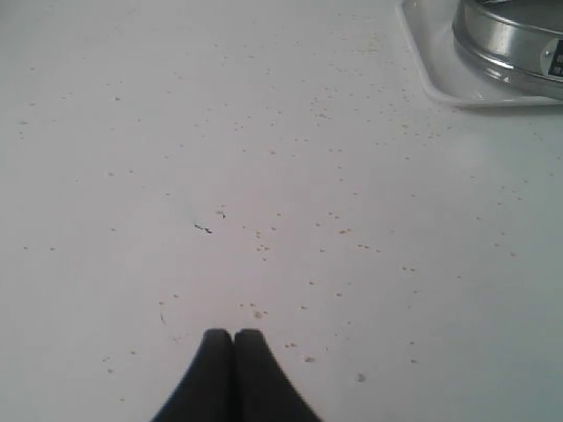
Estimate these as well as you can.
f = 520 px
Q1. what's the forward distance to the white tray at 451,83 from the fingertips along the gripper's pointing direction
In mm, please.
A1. Estimated 324 mm.

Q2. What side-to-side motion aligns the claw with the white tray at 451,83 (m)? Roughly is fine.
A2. Just about 0.18 m to the right.

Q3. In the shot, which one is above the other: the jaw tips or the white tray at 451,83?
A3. In the shot, the white tray at 451,83 is above the jaw tips.

